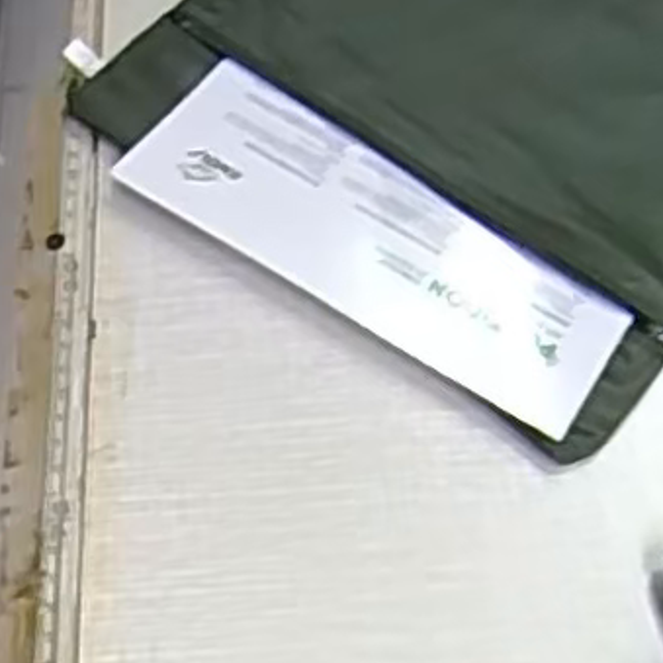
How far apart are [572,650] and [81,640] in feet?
0.553

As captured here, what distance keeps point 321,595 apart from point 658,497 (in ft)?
0.431

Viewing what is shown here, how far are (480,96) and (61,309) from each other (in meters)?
0.204

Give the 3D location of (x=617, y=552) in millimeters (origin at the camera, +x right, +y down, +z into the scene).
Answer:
(105, 81, 451)

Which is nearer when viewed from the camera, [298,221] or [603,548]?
[603,548]

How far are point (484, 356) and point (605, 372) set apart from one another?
48mm

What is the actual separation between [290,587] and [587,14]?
0.306 m

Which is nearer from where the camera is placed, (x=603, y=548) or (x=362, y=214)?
(x=603, y=548)

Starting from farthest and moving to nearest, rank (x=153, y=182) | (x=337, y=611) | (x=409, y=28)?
(x=409, y=28), (x=153, y=182), (x=337, y=611)

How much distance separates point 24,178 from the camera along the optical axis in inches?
20.22

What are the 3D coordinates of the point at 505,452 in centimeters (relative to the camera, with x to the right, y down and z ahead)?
(6.6, 4.6, 46.3)

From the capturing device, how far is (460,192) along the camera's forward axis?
51.4 cm

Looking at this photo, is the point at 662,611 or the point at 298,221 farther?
the point at 298,221

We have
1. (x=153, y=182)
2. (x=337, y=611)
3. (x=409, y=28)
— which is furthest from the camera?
(x=409, y=28)

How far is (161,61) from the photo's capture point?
0.540 m

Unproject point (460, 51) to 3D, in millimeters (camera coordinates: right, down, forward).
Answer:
(59, -128, 551)

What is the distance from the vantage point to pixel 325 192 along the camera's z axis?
0.516 meters

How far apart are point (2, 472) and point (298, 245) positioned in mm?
142

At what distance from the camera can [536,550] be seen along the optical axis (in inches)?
17.58

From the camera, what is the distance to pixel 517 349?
0.478m

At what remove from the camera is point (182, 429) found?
0.464 m

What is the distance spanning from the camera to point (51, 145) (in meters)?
0.515

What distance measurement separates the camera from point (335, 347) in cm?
48.0
